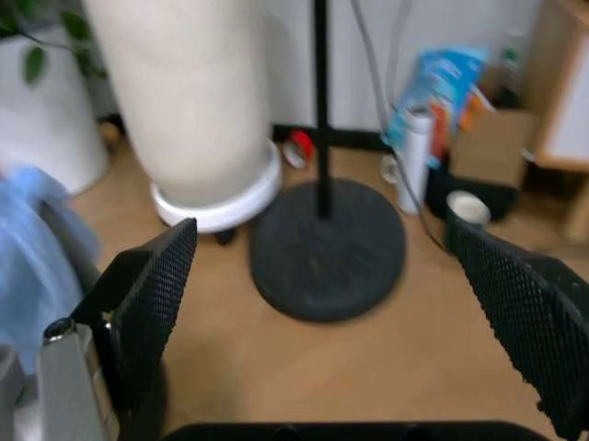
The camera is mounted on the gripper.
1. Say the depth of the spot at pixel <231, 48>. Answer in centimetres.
66.1cm
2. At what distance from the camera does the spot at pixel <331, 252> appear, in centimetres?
72.1cm
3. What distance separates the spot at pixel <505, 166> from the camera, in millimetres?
708mm
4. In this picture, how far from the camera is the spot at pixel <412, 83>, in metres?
0.925m
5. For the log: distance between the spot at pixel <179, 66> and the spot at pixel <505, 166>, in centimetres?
77.5cm
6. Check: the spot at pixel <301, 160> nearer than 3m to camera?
yep
